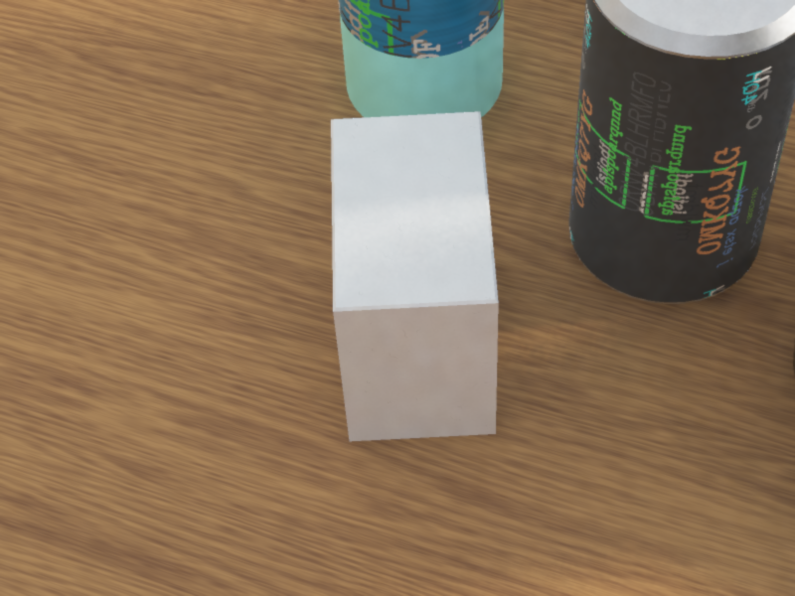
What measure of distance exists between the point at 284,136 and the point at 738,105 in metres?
0.193

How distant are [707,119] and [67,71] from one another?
0.890ft

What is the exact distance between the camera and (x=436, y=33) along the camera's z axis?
52.6 centimetres

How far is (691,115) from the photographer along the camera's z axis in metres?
0.439

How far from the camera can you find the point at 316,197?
1.807ft

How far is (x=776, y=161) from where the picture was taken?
47.7cm

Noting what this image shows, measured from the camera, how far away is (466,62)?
54.3cm

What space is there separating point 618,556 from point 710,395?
0.067 meters

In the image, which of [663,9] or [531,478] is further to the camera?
[531,478]

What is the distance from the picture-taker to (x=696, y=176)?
1.506 feet

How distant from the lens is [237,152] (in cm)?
56.6

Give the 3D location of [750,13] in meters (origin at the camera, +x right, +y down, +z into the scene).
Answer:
(0.098, -0.079, 0.424)

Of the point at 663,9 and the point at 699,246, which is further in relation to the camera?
the point at 699,246

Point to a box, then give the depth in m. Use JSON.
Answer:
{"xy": [413, 276], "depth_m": 0.437}

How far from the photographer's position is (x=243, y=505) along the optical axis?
47.5 centimetres

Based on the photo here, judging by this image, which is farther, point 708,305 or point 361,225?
point 708,305

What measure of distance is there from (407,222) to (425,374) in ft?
0.154

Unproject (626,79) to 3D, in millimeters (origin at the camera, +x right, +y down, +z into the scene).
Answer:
(66, -63, 440)
